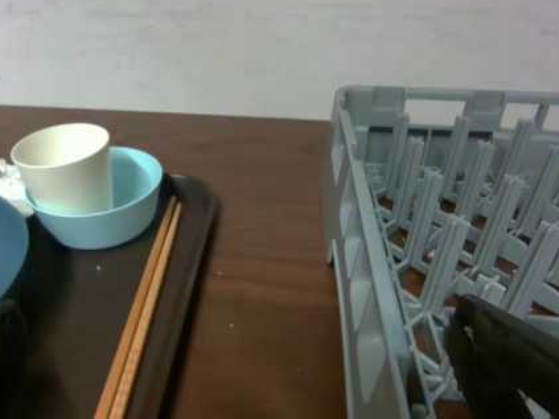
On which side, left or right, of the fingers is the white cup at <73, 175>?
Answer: left
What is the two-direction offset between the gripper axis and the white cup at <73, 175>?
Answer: 0.121 metres left, 0.062 metres down
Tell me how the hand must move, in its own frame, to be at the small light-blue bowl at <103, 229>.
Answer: 0.106 metres left, 0.113 metres down, 0.231 metres forward
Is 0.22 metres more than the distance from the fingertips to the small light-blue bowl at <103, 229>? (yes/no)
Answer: no
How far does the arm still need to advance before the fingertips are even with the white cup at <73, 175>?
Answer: 0.226 metres
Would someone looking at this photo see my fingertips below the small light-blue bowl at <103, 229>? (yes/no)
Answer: yes
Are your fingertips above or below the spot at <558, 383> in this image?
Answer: above
